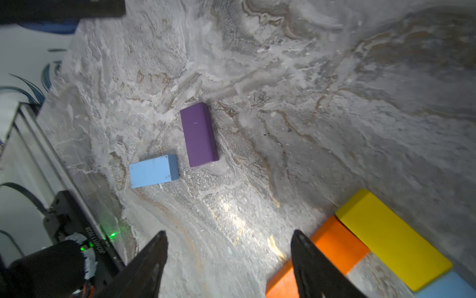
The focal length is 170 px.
Relative to the fingertips, the closer of the blue block at (154, 171) and the purple block at (200, 143) is the purple block.
The picture puts the long orange block at (342, 248) at a depth of 13.0 centimetres.
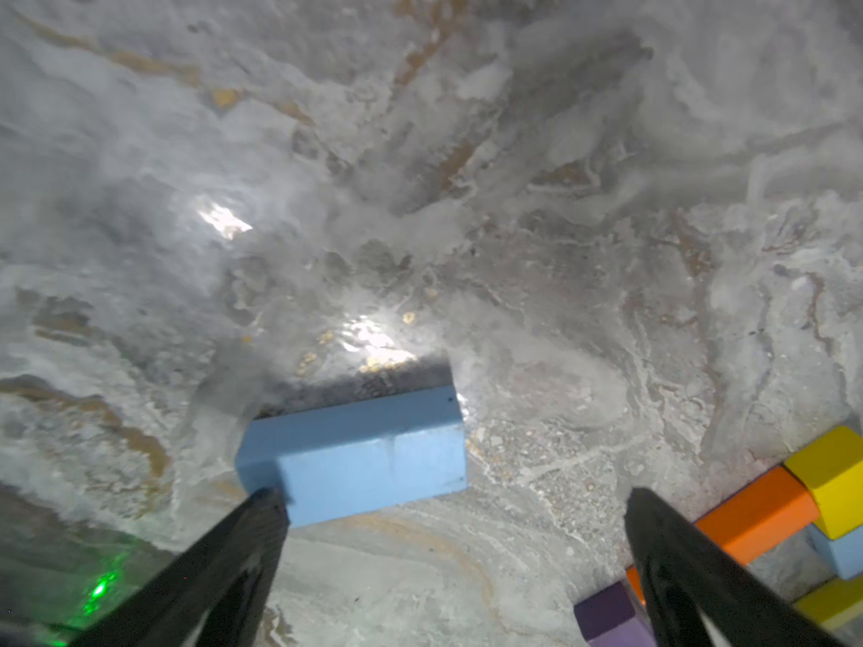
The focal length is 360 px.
Relative to the fingertips, the closer of the yellow block at (835, 466) and the light blue block at (360, 456) is the light blue block.
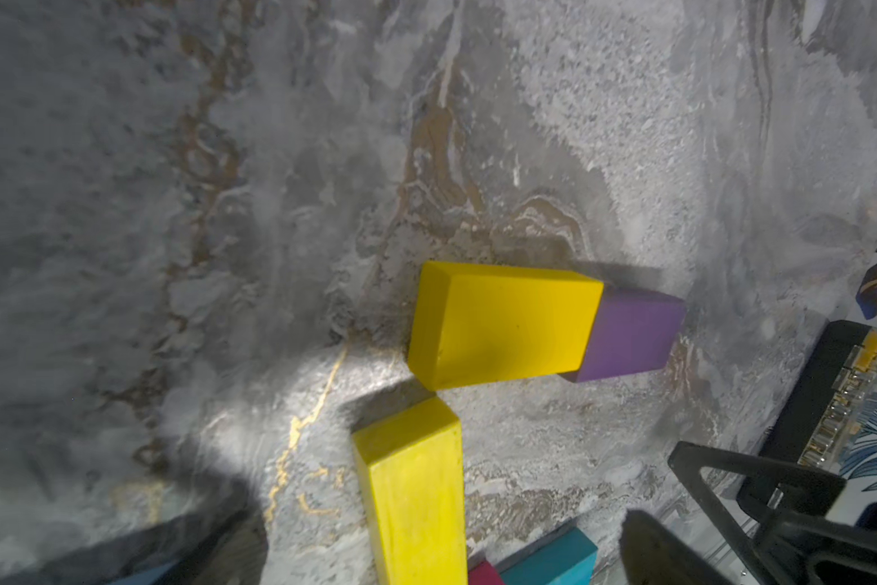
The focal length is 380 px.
Relative to the fingertips, the closer of the teal block at (546, 581) and the long yellow block at (407, 452) is the long yellow block.
